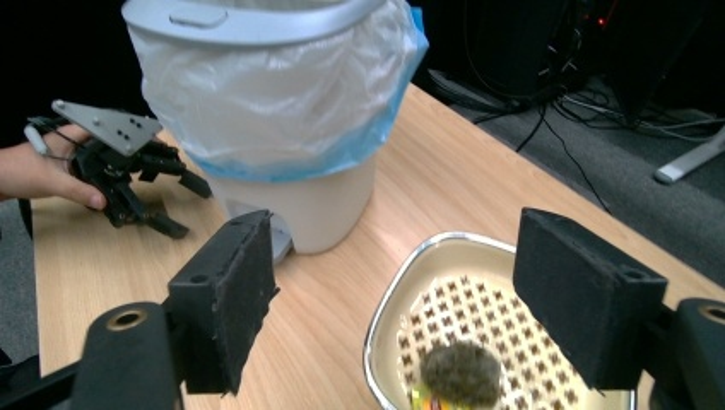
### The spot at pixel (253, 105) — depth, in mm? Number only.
262

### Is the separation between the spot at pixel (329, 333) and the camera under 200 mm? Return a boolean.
false

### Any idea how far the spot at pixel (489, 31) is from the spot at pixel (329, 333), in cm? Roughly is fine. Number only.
164

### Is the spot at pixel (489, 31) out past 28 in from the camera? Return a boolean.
true

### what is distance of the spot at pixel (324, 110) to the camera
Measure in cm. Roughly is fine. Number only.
28

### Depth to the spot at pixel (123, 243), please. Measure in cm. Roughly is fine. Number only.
43

